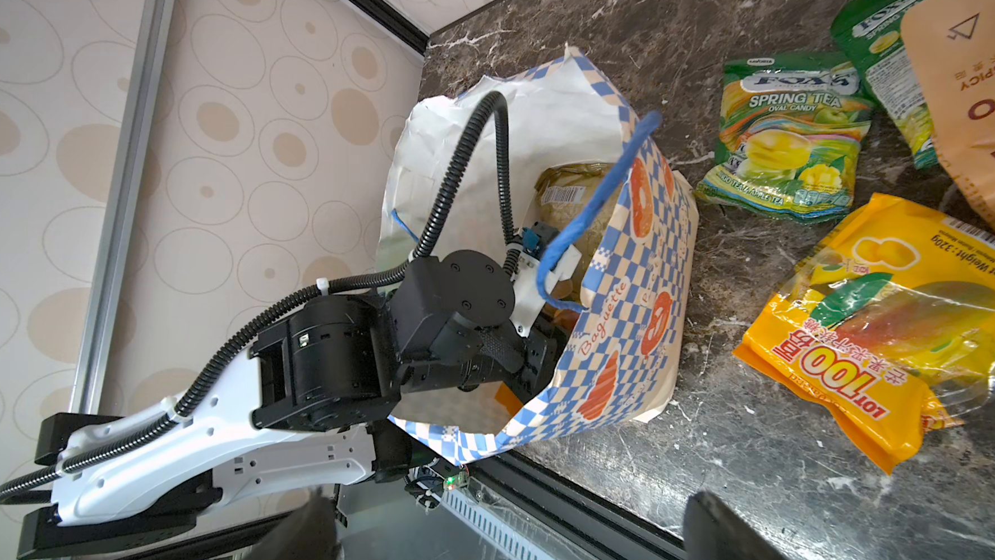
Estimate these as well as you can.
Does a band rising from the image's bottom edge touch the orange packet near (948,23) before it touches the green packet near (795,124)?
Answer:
no
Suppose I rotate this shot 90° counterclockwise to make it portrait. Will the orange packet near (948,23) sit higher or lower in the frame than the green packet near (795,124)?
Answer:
higher
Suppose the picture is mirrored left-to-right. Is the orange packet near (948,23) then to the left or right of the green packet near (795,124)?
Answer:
left
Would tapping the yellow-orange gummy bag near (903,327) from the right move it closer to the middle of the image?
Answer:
yes
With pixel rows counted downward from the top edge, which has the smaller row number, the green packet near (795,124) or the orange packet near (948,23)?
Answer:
the orange packet
